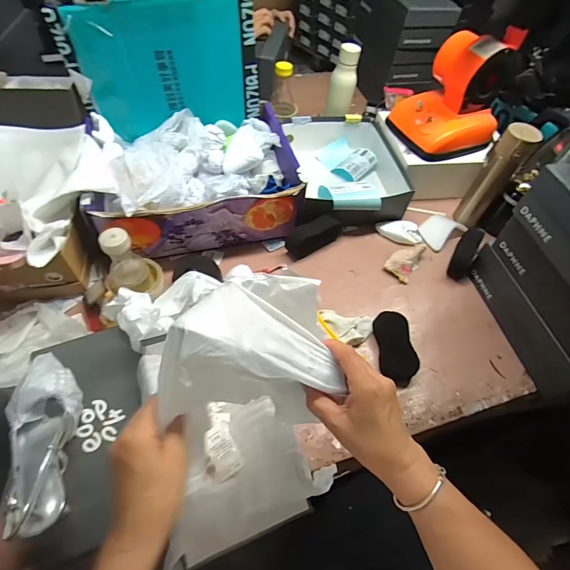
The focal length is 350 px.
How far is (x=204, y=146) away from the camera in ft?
2.515

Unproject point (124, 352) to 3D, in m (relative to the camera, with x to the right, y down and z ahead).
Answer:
(-0.267, 0.112, 0.587)

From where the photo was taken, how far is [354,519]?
0.548m

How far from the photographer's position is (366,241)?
808 mm

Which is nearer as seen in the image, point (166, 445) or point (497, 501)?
point (166, 445)

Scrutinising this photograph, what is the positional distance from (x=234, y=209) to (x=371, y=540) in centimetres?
59.4

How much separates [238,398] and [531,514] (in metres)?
1.088

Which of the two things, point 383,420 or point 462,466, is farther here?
point 462,466

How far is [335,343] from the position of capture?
1.187 ft

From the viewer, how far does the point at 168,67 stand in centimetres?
70.0

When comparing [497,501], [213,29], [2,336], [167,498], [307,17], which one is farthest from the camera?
[307,17]

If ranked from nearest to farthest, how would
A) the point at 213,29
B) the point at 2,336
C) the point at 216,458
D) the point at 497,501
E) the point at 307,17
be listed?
the point at 216,458 → the point at 2,336 → the point at 213,29 → the point at 497,501 → the point at 307,17

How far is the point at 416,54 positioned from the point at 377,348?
88.5cm

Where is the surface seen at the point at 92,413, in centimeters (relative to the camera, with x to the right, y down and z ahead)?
(-28.0, 18.8, 51.6)

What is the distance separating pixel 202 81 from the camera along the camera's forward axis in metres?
0.731

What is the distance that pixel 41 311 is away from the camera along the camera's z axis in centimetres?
61.0

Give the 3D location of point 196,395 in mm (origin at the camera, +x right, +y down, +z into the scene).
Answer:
(-88, 110, 351)

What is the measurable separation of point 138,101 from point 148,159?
0.168 metres

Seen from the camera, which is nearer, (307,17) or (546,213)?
(546,213)

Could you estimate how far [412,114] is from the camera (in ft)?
2.683

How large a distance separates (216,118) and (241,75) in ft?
0.350

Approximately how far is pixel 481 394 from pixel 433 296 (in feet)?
0.678

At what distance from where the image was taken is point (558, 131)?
0.787 m
